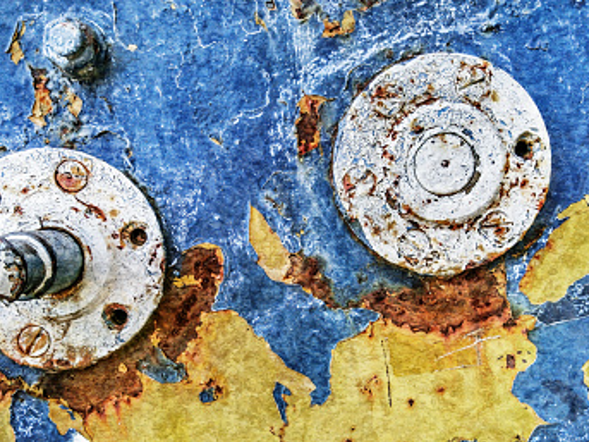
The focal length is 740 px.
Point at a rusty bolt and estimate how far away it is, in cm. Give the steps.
Pixel: (74, 47)
Opposite edges: (48, 24), (100, 71)
Size in the image = √((100 − 48)² + (71 − 24)²) = 70 px
Physical size ≈ 2.5 cm
Distance = focal length × physical size / size in the image = 740 × 2.5 / 70 = 26.4 cm
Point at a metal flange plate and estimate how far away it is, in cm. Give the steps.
Pixel: (442, 164)
Opposite edges: (380, 255), (502, 71)
Size in the image = √((502 − 380)² + (255 − 71)²) = 221 px
Physical size ≈ 7.9 cm
Distance = focal length × physical size / size in the image = 740 × 7.9 / 221 = 26.5 cm
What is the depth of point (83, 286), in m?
0.268
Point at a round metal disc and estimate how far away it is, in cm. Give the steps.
Pixel: (100, 241)
Opposite edges: (18, 153), (105, 355)
Size in the image = √((105 − 18)² + (355 − 153)²) = 220 px
Physical size ≈ 8.1 cm
Distance = focal length × physical size / size in the image = 740 × 8.1 / 220 = 27.2 cm
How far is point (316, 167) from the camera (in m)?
0.274
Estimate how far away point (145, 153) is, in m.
0.278
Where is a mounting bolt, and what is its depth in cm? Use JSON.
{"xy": [18, 265], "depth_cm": 22.5}
